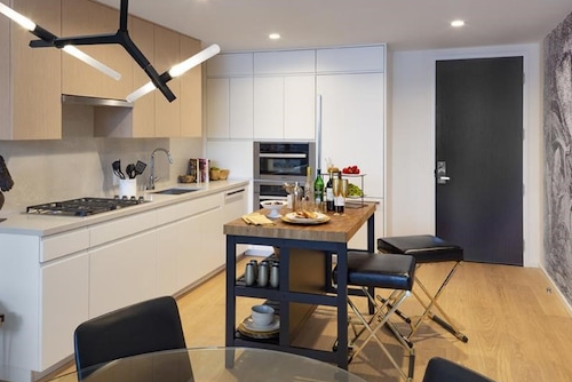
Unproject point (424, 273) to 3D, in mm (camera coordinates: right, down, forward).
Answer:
(1440, 859, 5039)

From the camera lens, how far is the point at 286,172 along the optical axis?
18.1ft

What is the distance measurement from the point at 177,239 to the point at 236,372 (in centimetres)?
241

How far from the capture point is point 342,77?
5.20 meters

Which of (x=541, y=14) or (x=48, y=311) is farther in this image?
(x=541, y=14)

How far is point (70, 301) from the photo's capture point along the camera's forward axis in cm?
294

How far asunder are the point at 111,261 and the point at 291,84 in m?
2.94

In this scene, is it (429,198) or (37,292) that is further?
(429,198)

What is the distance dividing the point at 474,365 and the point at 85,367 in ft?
7.49

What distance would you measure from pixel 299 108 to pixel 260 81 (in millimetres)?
558

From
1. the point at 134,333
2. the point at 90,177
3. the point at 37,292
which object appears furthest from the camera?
the point at 90,177

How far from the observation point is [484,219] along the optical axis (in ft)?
17.5

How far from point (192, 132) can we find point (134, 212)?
1594 millimetres

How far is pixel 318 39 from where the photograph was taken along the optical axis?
4.86 meters

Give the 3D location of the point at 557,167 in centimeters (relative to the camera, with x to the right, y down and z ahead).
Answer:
(235, -20, 418)

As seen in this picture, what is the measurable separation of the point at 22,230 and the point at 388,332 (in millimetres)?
2422

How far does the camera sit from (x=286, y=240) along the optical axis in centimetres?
268

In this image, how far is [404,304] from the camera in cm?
409

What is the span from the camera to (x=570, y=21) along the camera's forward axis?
3.82 metres

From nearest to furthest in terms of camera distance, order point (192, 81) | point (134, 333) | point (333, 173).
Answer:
1. point (134, 333)
2. point (333, 173)
3. point (192, 81)

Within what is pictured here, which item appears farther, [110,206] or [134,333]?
[110,206]

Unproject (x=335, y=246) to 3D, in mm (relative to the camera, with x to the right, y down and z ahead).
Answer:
(266, 296, 2608)

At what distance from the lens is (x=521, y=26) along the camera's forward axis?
14.1 ft
